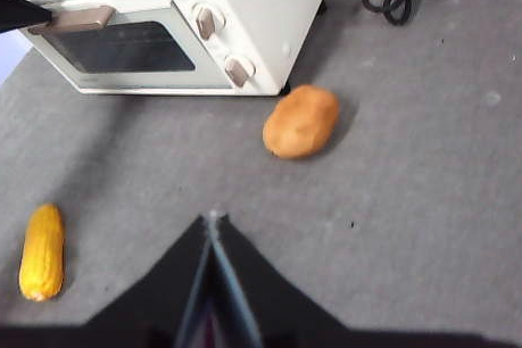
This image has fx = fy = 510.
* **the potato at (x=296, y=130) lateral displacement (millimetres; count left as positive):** -81
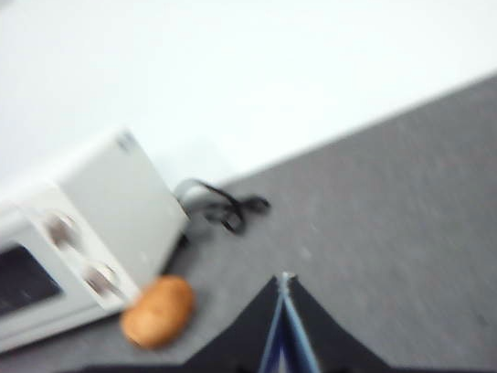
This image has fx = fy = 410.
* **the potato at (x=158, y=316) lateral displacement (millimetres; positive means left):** 138
